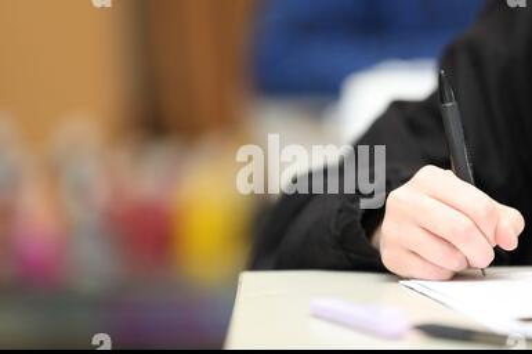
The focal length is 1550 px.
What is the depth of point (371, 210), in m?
1.027
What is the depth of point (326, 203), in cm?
105.5
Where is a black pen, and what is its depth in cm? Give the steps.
Location: (455, 133)
Opposite edges: (441, 69), (485, 274)
Apparent span = √((485 - 441)² + (274 - 69)²) = 210 px
Actual span ≈ 13.2 cm
Distance from the camera = focal length · actual span / apparent span = 1550 · 13.2 / 210 = 97.4 cm
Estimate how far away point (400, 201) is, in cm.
96.8
